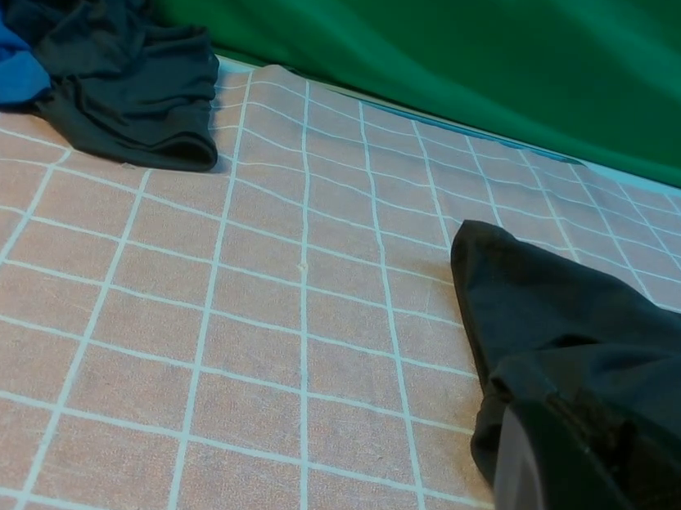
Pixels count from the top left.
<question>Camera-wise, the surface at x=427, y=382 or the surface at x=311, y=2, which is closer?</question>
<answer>the surface at x=427, y=382</answer>
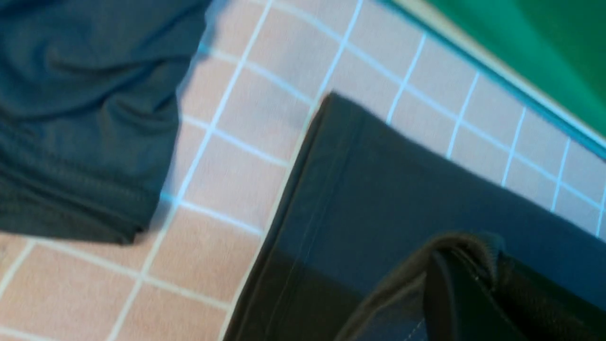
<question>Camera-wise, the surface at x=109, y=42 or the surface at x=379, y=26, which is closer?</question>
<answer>the surface at x=109, y=42</answer>
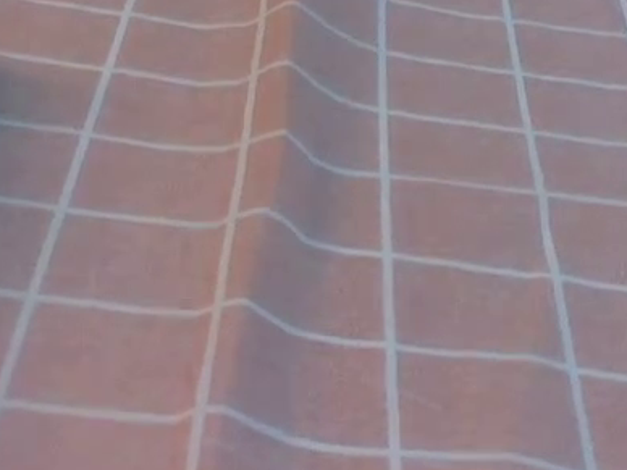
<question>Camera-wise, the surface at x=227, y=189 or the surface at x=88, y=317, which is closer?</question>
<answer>the surface at x=88, y=317</answer>
